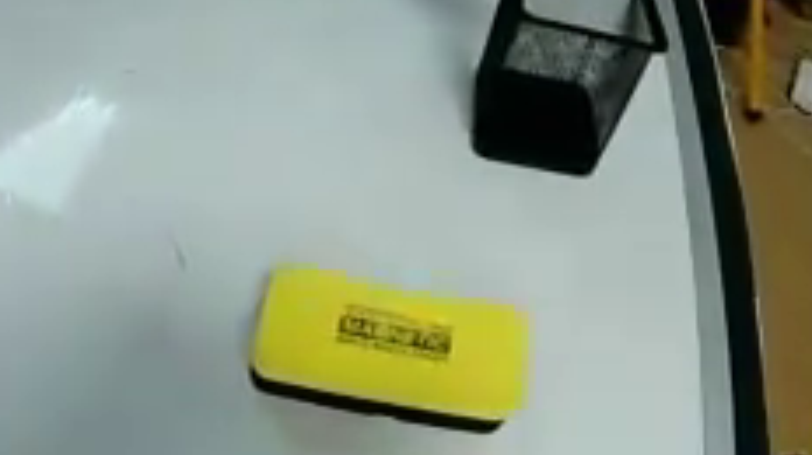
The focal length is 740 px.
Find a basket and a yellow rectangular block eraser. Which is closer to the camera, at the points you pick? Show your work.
Basket: pixel (575, 33), depth ≈ 32.3 cm
Yellow rectangular block eraser: pixel (341, 341), depth ≈ 28.6 cm
Compare the depths: 28.6 < 32.3
Closer: yellow rectangular block eraser
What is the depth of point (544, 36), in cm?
33.3
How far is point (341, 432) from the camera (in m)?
0.285
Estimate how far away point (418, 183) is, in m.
0.380
